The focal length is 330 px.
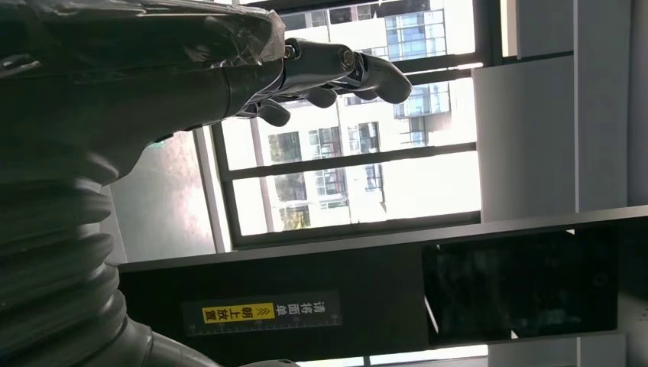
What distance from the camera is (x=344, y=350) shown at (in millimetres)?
406

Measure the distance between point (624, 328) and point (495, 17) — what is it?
6.842 ft

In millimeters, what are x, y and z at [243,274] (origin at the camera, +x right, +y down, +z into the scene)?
(-99, 107, 401)

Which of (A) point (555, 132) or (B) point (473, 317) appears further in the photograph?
(A) point (555, 132)

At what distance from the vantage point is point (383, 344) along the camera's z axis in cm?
40.2

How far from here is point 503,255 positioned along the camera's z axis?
381mm

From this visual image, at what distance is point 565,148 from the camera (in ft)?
6.779

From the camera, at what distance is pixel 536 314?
0.391m

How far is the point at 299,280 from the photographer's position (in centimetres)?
39.7

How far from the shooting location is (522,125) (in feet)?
6.734

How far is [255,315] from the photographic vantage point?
40.6cm

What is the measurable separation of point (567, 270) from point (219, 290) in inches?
16.47

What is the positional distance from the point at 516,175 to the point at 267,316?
2.181m

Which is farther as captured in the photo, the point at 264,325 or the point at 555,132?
the point at 555,132

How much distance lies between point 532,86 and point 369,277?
215.5 cm

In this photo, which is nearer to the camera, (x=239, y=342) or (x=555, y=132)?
(x=239, y=342)

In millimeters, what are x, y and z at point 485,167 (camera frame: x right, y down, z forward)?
(1056, -127, 2134)

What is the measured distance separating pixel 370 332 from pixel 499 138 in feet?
6.729

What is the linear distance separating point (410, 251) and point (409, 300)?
62 millimetres

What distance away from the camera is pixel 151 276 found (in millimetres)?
409

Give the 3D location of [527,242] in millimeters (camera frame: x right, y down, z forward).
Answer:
(238, 66, 380)
